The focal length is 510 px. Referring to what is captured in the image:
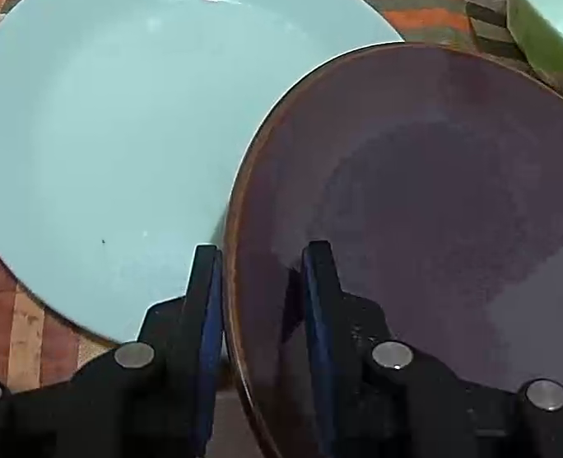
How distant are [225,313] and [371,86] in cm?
9.3

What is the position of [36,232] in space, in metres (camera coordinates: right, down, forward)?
(-0.078, 0.004, 0.149)

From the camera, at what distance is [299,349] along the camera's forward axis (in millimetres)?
121

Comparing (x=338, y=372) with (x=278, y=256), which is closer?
(x=338, y=372)

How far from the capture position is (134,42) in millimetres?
196

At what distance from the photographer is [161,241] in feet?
0.551

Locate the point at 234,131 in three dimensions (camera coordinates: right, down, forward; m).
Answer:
(-0.018, -0.037, 0.190)

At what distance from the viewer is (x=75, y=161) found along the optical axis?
0.171 meters

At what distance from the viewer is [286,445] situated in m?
0.104

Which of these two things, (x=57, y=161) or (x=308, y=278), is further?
(x=57, y=161)

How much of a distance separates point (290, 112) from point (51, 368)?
0.360ft

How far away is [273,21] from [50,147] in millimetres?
112

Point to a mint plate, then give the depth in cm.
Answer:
(119,125), 18.2 cm

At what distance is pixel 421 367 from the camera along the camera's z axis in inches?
3.22

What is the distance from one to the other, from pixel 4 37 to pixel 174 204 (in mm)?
96

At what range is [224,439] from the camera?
14.6 centimetres

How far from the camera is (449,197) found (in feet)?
0.540

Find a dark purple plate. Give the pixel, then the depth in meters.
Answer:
[449,207], 0.163 meters
